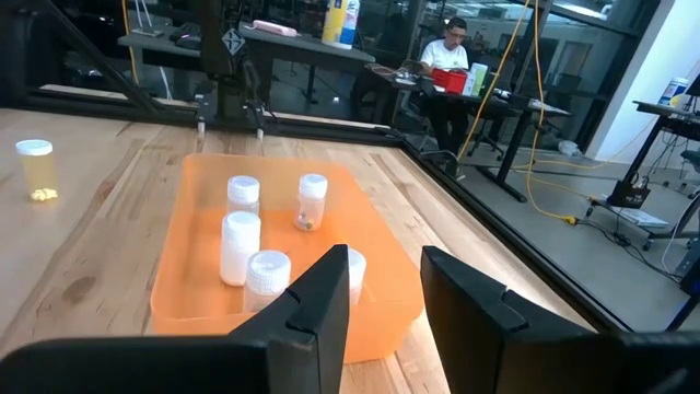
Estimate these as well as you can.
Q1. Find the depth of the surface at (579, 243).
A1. approximately 2.4 meters

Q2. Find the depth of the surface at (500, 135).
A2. approximately 3.7 meters

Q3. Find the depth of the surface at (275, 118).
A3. approximately 0.8 meters

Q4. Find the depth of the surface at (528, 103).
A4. approximately 2.8 meters

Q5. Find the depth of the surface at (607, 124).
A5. approximately 3.9 meters

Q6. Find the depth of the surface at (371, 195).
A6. approximately 0.6 meters

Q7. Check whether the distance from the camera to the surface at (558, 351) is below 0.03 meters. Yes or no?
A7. no

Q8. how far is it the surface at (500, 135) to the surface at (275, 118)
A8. approximately 3.4 meters

